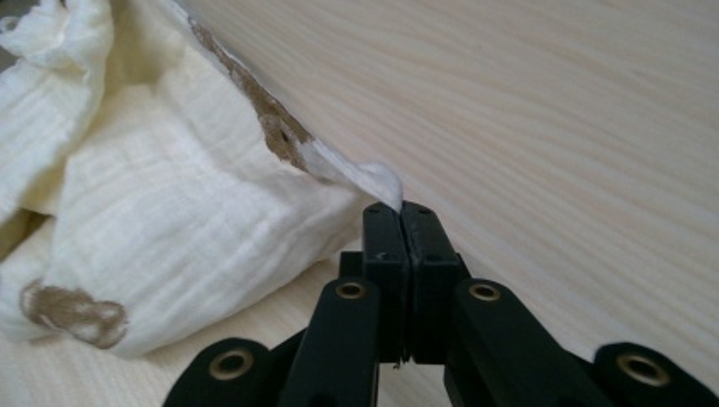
nearest to cam (point <121, 255>|point <685, 170>): point <121, 255>
depth margin point <373, 136> over point <128, 289>: 9.0cm
point <572, 55> camera distance: 22.0cm
d(point <128, 289>, point <457, 234>): 12.3cm
point <572, 55> distance from point <685, 170>: 9.1cm
camera depth of point <457, 234>: 16.1cm
distance between point <697, 358> and point <121, 255>: 19.6cm
